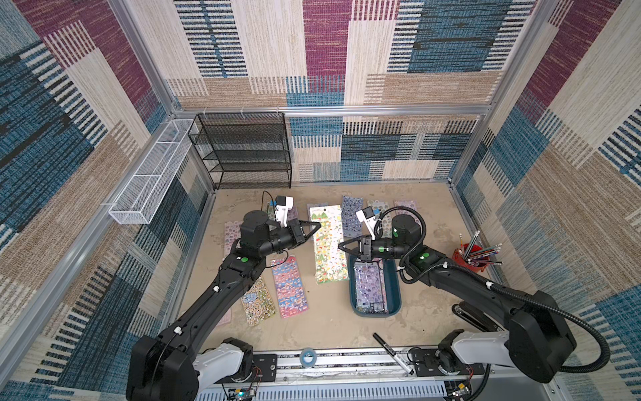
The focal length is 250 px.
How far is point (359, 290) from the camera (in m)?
0.893
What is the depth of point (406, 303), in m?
0.870
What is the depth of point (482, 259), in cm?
86.0
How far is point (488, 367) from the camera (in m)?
0.737
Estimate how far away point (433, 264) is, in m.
0.591
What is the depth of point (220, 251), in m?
1.005
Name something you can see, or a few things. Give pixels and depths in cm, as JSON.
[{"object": "black wire mesh shelf", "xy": [238, 149], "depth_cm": 112.0}, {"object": "red pencil cup", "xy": [479, 256], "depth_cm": 87.0}, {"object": "blue tape roll", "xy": [305, 364], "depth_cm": 75.3}]
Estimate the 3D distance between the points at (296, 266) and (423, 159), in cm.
75.6
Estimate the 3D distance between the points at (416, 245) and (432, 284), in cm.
9.5
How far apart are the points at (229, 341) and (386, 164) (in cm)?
94.2
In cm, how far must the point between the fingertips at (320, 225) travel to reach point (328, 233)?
3.6
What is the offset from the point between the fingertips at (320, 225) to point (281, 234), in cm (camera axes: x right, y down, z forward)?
-9.9, 1.8, -7.6
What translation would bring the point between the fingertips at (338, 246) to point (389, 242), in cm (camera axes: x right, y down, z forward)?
13.2, -1.9, -6.2
